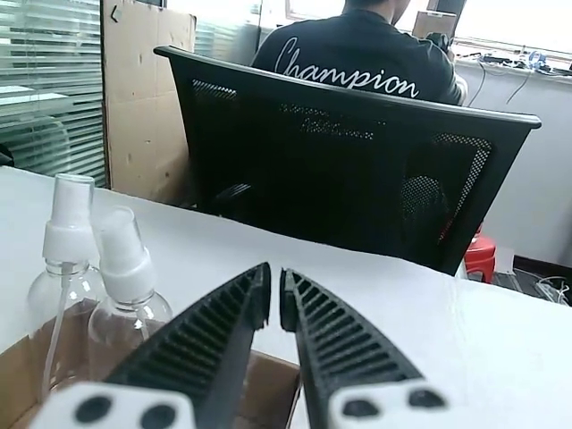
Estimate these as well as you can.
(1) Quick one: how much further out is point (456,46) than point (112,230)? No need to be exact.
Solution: 1774 mm
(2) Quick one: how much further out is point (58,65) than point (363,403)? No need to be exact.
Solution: 827 mm
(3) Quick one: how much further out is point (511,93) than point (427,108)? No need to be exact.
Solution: 1349 mm
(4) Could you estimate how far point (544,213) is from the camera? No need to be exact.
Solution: 1890 mm
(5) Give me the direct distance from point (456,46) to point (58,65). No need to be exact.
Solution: 1736 mm
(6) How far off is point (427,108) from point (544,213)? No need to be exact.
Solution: 1800 mm
